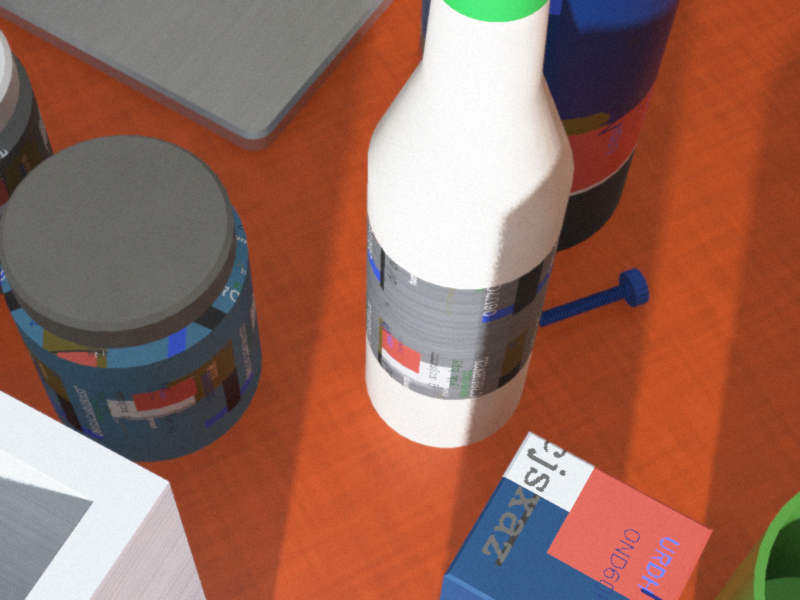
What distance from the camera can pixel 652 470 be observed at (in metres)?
0.497

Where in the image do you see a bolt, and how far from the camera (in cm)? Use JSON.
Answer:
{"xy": [625, 290], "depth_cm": 52.4}

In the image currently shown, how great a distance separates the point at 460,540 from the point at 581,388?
0.252 ft

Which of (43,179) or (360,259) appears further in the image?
(360,259)

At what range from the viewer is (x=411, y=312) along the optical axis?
0.421 meters

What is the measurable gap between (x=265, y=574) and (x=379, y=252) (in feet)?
0.437

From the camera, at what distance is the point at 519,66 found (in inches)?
13.32

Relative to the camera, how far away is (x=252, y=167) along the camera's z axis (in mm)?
560

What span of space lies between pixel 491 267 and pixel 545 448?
0.329 feet

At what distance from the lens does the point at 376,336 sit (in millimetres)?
458

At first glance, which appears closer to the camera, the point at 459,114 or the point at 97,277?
the point at 459,114

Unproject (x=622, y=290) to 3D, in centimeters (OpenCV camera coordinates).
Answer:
(8.6, -0.4, 52.4)

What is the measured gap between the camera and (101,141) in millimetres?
441

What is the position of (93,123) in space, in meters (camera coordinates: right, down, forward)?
(-0.128, -0.074, 0.569)

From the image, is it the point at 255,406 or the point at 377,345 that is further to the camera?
the point at 255,406

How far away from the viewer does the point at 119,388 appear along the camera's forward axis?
0.435 metres

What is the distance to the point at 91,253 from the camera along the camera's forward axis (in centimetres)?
42.0

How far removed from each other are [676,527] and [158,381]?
7.88 inches
